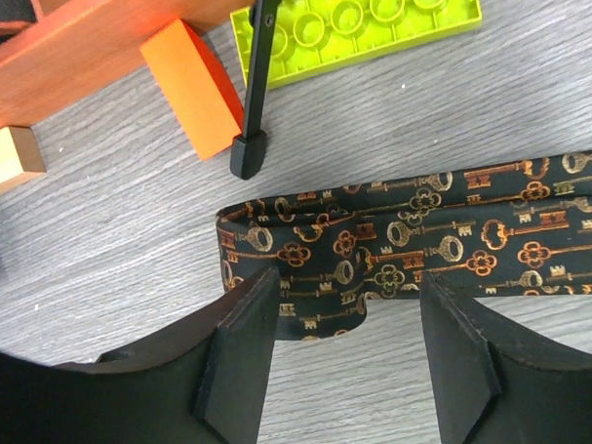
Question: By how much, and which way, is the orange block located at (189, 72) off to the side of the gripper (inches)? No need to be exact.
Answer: 3 inches to the left

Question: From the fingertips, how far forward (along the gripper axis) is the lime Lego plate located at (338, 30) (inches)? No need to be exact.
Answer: 3 inches

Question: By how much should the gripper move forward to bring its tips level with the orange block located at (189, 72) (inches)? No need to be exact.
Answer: 3 inches

